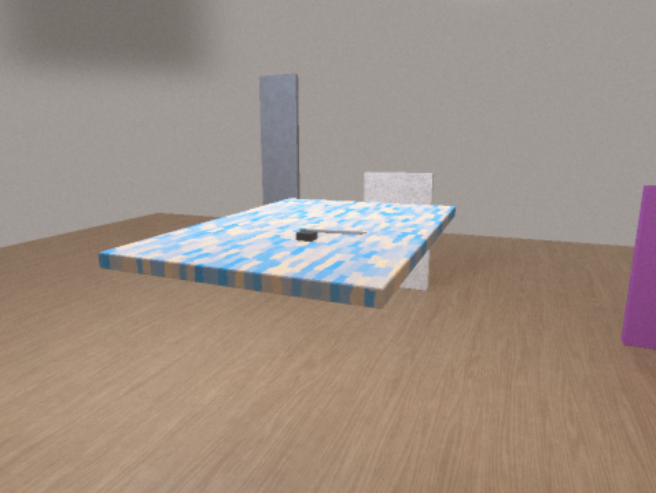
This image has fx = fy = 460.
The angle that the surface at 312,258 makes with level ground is 0 deg.
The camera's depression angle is 14 deg.
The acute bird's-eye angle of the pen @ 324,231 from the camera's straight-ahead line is 78 deg.
